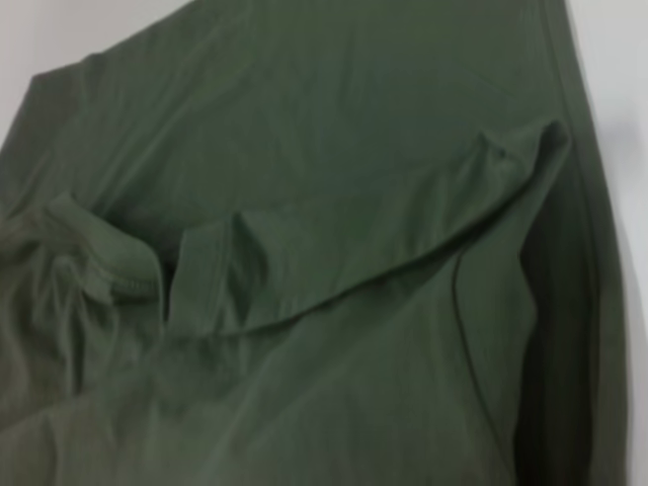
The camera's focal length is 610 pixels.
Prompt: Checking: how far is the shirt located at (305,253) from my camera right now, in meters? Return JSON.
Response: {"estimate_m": 0.305}

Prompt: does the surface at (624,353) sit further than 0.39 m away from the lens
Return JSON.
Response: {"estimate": false}

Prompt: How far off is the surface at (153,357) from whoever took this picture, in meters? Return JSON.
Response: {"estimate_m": 0.333}

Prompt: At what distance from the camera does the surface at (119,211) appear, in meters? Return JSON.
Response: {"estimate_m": 0.418}

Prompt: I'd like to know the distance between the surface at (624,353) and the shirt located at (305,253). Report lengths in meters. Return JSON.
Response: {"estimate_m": 0.152}

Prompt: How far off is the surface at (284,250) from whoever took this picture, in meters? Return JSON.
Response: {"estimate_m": 0.314}

